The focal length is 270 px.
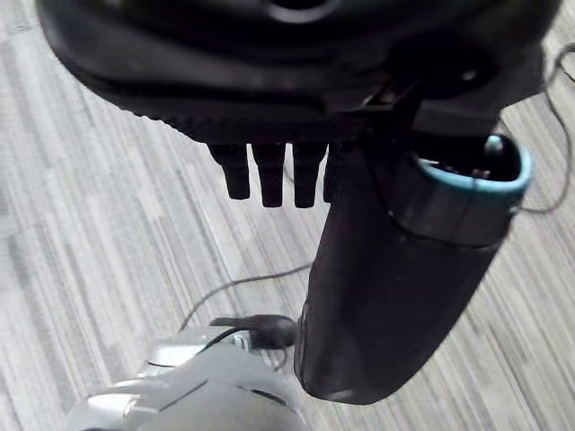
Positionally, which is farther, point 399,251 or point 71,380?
point 71,380

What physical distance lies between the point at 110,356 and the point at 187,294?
0.197 m

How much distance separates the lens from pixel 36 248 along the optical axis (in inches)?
23.94

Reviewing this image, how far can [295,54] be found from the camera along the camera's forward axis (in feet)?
0.149

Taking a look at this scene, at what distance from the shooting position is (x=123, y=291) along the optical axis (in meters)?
0.603

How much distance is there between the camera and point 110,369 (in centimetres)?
57.4

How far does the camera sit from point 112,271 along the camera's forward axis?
0.609 meters

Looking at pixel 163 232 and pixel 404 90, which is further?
pixel 163 232

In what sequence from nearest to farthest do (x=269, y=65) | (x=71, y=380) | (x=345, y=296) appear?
(x=269, y=65)
(x=345, y=296)
(x=71, y=380)

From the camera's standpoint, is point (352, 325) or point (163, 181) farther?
point (163, 181)

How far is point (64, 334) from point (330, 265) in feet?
2.469

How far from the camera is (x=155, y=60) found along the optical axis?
1.83 inches

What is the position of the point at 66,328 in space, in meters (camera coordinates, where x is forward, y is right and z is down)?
(0.585, -0.499, 0.219)

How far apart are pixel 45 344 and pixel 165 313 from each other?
10.11 inches

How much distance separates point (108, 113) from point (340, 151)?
78.3 centimetres

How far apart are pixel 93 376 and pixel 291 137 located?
73.9 centimetres

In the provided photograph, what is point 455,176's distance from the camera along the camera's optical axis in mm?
55

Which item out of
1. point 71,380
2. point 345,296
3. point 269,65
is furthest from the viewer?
point 71,380

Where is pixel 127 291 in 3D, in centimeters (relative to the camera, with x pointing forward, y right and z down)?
(60.3, -37.8, 14.4)

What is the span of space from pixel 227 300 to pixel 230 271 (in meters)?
0.063

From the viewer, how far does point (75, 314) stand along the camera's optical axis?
59.0 cm

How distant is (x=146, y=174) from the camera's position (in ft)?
2.105

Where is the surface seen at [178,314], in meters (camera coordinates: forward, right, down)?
(0.598, -0.264, 0.194)
